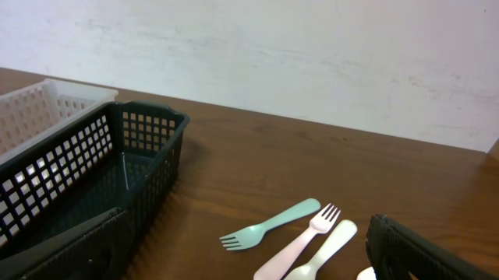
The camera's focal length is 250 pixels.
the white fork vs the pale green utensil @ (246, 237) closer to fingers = the pale green utensil
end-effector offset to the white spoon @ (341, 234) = right 12.1 cm; down 17.5 cm; forward 17.3 cm
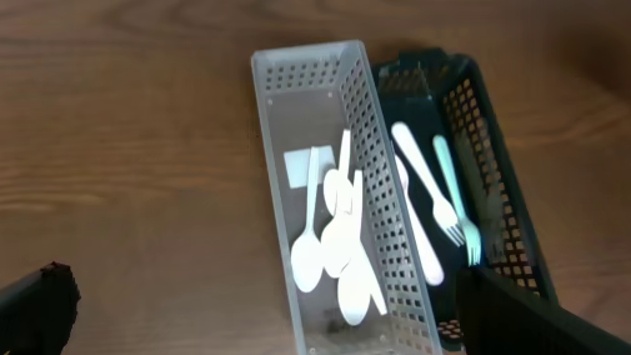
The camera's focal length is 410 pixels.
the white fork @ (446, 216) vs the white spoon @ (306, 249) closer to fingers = the white spoon
